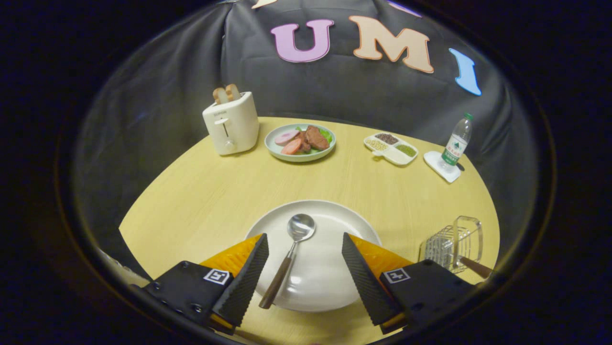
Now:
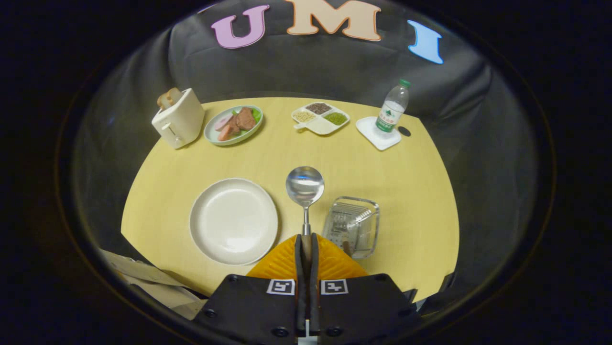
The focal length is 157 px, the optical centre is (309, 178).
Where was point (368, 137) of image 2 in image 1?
[437, 170]
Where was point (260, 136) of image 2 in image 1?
[333, 159]
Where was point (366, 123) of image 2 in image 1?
[431, 157]
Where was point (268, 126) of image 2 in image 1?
[340, 150]
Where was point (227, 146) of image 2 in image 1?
[295, 163]
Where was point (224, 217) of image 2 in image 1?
[296, 249]
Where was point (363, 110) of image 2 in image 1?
[422, 145]
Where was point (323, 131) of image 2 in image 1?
[400, 161]
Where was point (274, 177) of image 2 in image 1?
[360, 203]
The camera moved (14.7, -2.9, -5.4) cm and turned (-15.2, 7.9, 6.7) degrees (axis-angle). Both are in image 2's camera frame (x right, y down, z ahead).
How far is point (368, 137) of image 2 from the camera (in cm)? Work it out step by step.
Match in image 1: (437, 170)
Lens distortion: too large to triangulate
Estimated depth ≈ 44.2 cm
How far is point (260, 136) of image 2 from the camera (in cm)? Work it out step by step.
Match in image 1: (333, 159)
Lens distortion: too large to triangulate
Estimated depth ≈ 44.9 cm
